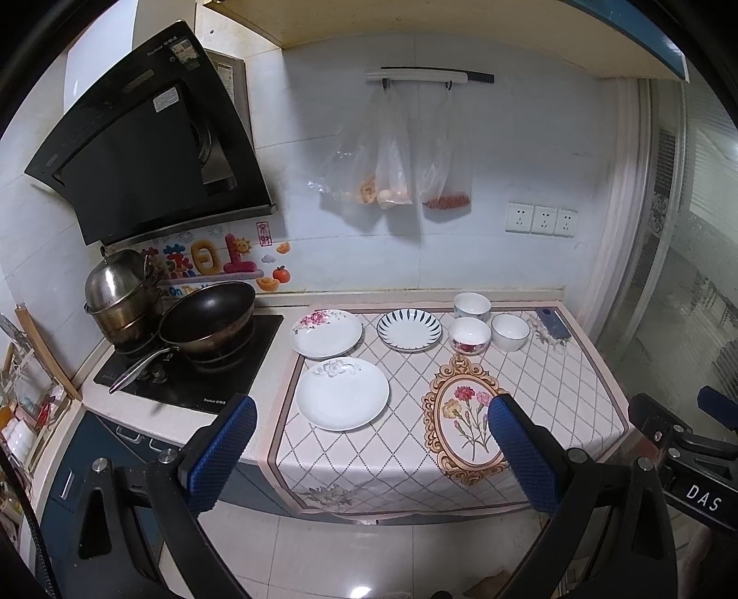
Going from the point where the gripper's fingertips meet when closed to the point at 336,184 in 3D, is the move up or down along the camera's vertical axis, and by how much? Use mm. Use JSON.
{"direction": "up", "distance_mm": 361}

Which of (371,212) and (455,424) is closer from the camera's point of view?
(455,424)

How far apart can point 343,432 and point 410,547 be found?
828mm

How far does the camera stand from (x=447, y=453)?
49.6cm

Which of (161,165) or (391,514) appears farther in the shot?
(391,514)

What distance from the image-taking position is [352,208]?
761 millimetres

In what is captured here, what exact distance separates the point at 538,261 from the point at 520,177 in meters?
0.294

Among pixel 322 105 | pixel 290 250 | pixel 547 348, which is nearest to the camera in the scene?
pixel 322 105

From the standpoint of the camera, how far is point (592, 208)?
673mm

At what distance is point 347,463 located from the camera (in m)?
0.493

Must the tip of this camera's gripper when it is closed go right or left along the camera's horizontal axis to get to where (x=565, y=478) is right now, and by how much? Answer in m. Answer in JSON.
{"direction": "right", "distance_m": 0.060}

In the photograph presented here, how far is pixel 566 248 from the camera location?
0.770 m

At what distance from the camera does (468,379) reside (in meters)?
0.645

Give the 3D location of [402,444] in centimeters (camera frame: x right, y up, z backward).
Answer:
(6.4, -26.3, -52.3)

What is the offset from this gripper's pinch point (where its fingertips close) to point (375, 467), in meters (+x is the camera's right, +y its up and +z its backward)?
(0.010, -0.260, -0.353)

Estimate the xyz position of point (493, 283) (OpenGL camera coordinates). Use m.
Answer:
(0.408, 0.101, -0.876)

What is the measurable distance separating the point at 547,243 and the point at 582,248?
160 mm

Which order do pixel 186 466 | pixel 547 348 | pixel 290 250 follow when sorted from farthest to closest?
1. pixel 290 250
2. pixel 547 348
3. pixel 186 466

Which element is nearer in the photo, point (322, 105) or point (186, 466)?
point (186, 466)

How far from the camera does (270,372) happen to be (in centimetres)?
70.5

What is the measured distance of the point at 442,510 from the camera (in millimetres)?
604

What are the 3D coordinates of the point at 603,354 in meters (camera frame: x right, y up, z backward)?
(0.822, -0.145, -0.740)

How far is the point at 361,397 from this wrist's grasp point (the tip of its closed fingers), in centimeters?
51.8

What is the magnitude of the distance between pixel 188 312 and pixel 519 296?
43.41 inches

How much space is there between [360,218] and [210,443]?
769 millimetres

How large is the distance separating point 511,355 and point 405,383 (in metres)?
0.309

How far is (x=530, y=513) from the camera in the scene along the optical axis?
35.54 inches
